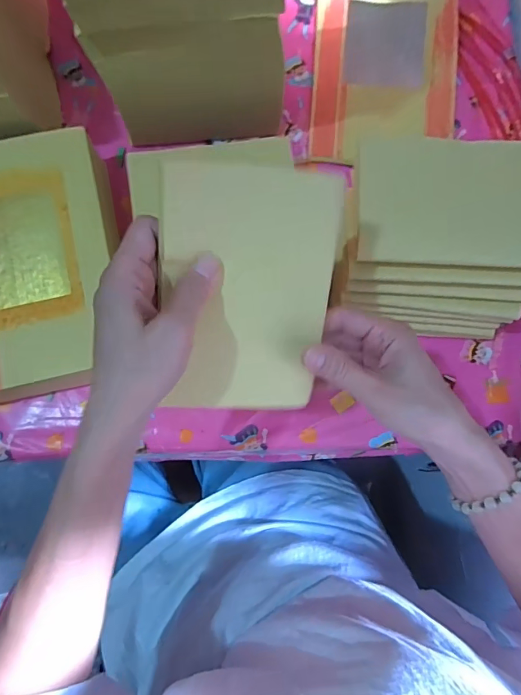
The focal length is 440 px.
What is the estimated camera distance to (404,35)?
516mm

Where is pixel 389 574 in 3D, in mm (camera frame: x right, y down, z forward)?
(135, 238, 445)

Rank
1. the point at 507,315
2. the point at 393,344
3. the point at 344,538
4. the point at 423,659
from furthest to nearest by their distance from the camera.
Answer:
the point at 344,538, the point at 507,315, the point at 393,344, the point at 423,659

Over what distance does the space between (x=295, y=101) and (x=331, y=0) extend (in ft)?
0.419

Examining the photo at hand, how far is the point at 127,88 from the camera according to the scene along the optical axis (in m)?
0.409

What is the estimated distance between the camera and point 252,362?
12.05 inches

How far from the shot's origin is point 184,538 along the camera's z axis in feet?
1.825

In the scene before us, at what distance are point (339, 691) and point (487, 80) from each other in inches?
23.55

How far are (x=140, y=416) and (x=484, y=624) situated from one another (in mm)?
351

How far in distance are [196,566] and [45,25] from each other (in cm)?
62.3

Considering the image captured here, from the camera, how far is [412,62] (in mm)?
508

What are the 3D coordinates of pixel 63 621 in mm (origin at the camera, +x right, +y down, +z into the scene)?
(-123, 171, 266)

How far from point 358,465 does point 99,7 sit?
0.679 meters

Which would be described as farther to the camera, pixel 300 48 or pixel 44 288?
pixel 300 48

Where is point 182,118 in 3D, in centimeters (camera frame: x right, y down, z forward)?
(-7.9, -23.2, 46.0)

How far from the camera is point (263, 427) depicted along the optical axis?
43.2cm

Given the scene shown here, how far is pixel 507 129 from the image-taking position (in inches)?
19.41

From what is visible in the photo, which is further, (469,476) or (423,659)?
(469,476)

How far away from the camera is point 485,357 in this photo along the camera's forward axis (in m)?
0.445

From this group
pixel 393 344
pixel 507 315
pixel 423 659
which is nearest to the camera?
pixel 423 659

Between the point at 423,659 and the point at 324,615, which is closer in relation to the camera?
the point at 423,659

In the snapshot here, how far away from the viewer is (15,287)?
1.309ft

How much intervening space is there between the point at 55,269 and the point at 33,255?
22 mm
